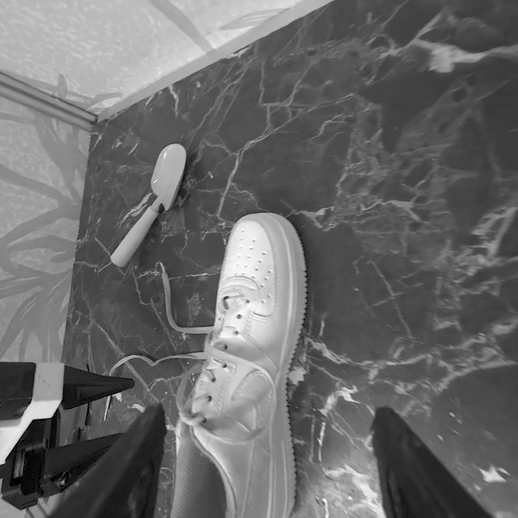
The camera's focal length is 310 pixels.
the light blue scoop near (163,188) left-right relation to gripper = Left
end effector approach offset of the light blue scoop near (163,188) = 0.39 metres
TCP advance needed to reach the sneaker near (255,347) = 0.14 metres
